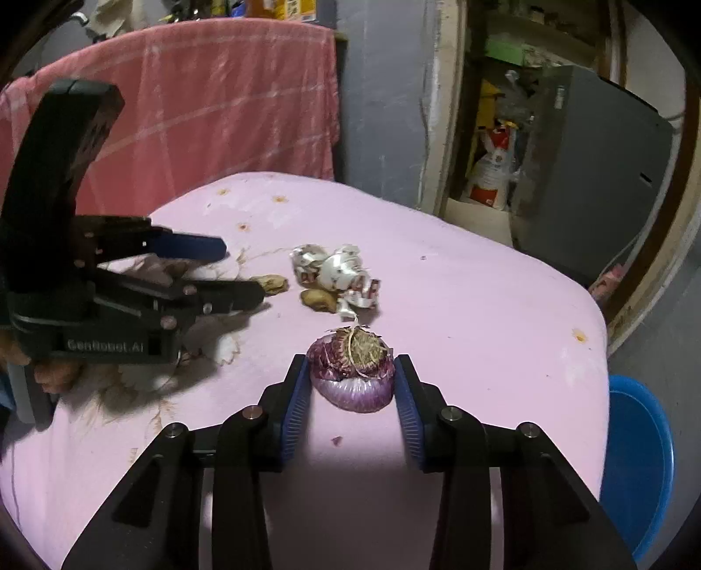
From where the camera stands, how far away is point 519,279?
0.570 ft

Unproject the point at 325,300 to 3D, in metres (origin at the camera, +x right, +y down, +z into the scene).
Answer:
(-0.013, 0.005, 0.154)

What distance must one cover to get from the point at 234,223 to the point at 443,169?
1.796 ft

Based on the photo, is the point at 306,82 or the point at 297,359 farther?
the point at 306,82

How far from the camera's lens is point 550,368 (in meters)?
0.12

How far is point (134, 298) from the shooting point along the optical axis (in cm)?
8.8

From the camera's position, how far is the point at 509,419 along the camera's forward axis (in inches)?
3.95

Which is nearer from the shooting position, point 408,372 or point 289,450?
point 289,450

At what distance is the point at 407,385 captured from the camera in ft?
0.31

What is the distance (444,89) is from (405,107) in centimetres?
10.3

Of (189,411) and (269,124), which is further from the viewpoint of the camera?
(269,124)

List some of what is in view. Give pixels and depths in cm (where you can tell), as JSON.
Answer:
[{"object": "pink tablecloth", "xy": [482, 316], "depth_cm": 14.8}, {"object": "blue bin", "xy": [635, 461]}]

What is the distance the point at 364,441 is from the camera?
0.10 m

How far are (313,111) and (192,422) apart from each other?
0.54 metres

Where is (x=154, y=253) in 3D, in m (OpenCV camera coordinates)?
(-0.129, -0.026, 0.145)

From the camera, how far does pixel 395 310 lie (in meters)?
0.15

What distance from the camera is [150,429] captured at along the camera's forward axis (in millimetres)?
86

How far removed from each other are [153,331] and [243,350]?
0.05 metres
